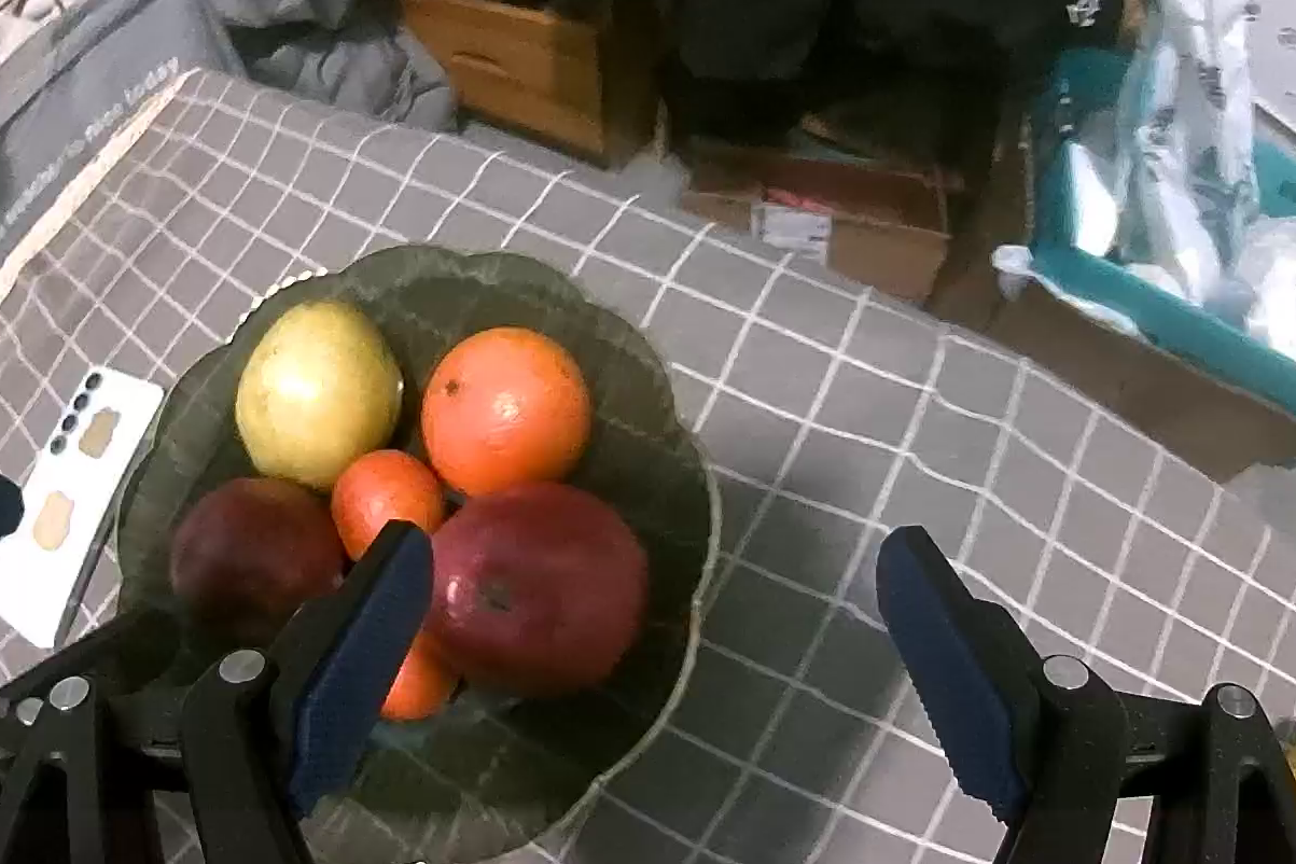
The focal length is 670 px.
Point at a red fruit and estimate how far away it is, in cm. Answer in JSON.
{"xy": [541, 570], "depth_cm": 18.1}
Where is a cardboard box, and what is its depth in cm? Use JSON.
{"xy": [864, 220], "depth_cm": 62.3}
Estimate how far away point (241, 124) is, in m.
0.37
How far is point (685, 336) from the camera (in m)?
0.28
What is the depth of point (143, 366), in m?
0.30
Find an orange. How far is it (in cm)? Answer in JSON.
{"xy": [505, 415], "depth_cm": 22.2}
